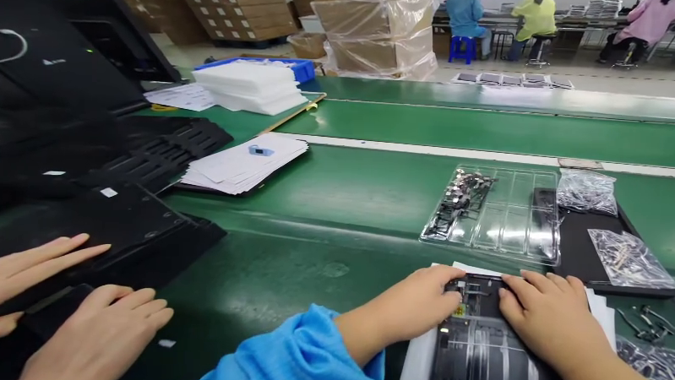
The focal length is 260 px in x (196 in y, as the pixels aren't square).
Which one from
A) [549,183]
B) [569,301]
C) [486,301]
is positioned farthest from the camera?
[549,183]

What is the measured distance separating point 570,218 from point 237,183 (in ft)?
2.179

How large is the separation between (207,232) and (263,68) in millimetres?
789

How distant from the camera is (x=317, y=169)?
0.709m

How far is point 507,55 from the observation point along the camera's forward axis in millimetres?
3133

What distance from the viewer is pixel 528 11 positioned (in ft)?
7.714

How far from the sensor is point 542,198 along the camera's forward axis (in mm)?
411

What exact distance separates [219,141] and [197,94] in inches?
21.11

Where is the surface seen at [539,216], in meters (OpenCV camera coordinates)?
(0.346, 0.071, 0.387)

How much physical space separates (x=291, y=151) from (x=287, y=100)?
1.191 ft

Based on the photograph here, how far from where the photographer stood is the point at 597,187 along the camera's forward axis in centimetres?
38.1

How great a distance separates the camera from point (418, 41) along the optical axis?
1.208 meters

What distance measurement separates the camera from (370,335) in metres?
0.236

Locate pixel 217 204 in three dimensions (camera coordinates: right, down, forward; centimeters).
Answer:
(-22.1, 3.4, 67.5)

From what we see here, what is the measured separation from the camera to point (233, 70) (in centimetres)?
102.8

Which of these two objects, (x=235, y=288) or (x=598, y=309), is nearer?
(x=598, y=309)

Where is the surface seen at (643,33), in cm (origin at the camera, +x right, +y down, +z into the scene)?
(322.3, -232.5, 167.1)

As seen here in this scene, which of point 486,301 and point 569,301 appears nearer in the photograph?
point 569,301

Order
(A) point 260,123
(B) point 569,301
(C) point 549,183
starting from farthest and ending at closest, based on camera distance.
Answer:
(A) point 260,123, (C) point 549,183, (B) point 569,301

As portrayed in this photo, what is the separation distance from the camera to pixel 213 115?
1.030 metres

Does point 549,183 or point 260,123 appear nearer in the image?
point 549,183

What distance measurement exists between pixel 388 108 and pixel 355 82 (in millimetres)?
589

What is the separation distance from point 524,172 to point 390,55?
99.8cm
